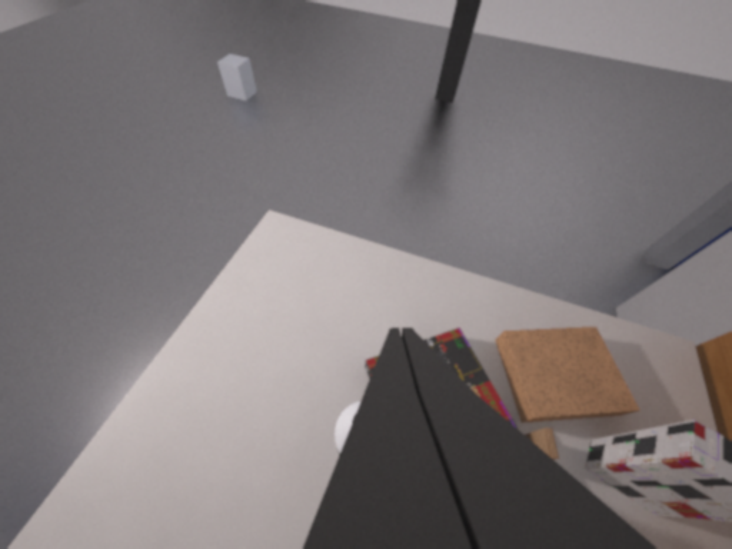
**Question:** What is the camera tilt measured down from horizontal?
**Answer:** Approx. 56 degrees.

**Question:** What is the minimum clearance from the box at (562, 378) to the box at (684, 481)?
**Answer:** Approx. 28 mm.

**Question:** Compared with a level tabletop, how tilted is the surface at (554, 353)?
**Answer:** Approx. 0 degrees.

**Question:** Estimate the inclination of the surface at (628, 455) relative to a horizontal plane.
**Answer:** Approx. 90 degrees.

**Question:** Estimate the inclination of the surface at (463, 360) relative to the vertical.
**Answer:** Approx. 90 degrees.

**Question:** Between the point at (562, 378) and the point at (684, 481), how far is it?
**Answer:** Approx. 153 mm.

